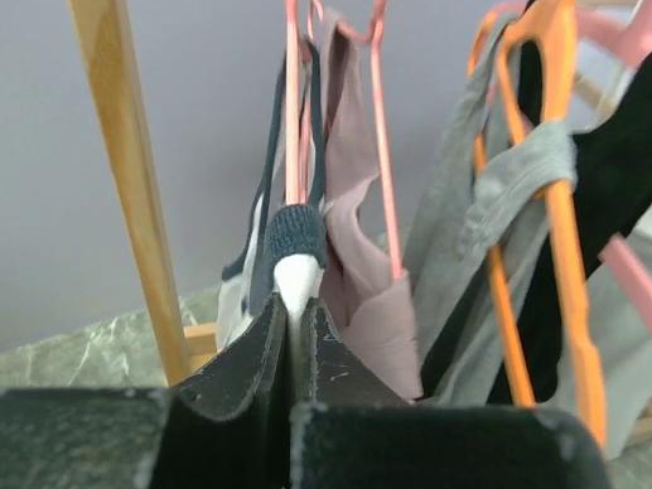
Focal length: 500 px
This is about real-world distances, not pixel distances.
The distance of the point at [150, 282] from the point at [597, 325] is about 36.4 cm.
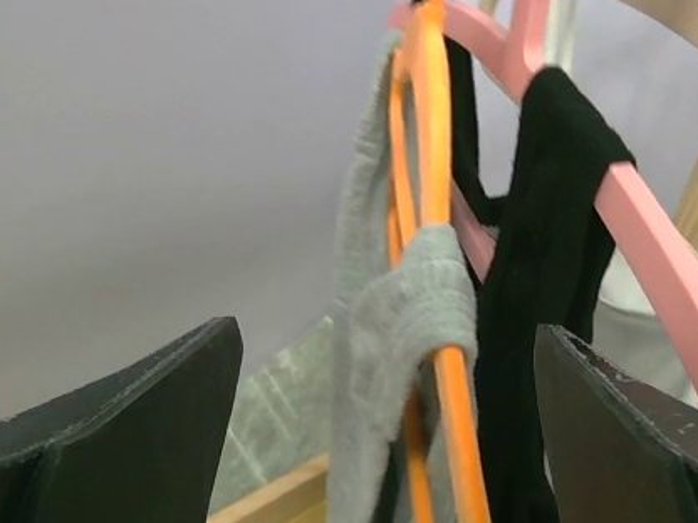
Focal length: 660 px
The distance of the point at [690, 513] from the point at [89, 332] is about 51.4 cm.
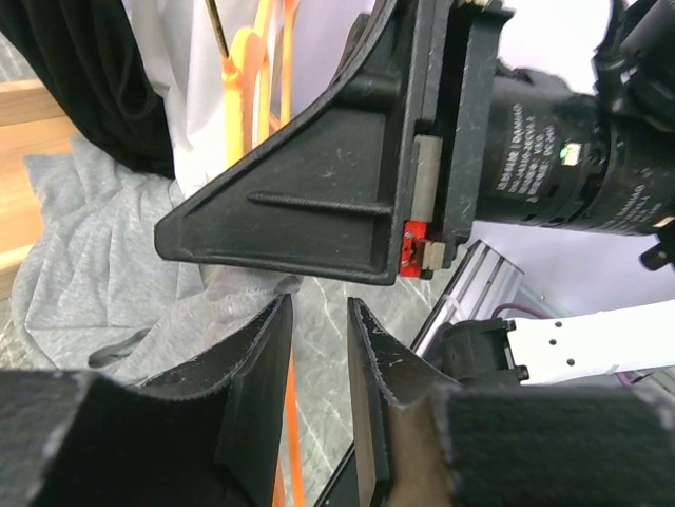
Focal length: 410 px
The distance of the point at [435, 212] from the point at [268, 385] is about 8.0 cm.
